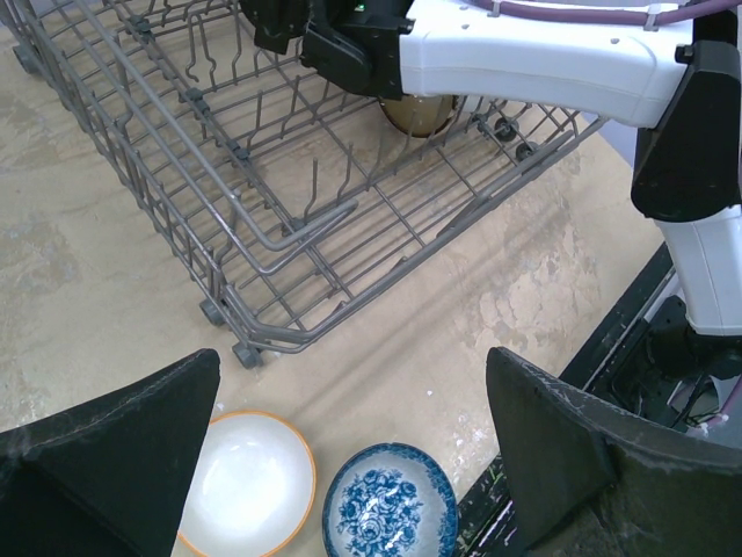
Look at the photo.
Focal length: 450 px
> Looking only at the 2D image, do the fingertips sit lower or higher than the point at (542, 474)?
Higher.
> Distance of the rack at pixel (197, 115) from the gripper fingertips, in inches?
17.3 inches.
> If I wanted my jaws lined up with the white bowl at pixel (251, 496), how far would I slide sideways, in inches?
3.9 inches left.
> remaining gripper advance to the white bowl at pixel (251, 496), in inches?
1.7 inches.
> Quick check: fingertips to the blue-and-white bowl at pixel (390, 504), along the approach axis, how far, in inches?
1.9 inches.
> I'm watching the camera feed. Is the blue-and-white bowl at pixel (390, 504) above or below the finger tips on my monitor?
Below.
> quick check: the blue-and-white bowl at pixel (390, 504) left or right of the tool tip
Right.
